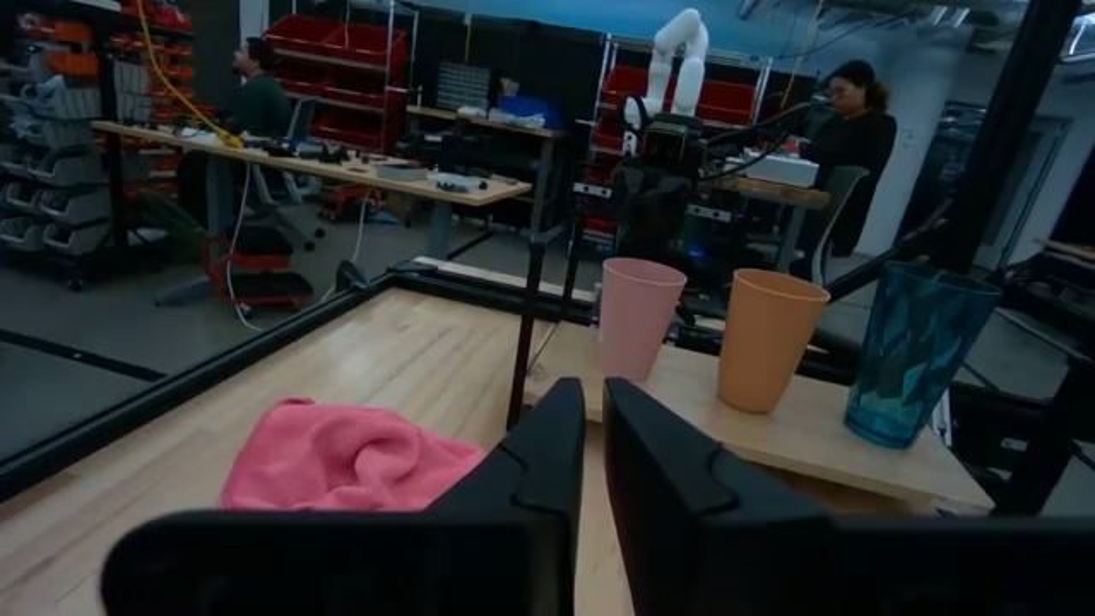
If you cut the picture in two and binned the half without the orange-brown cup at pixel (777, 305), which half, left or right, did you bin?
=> left
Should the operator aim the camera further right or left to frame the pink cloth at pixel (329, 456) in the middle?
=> left
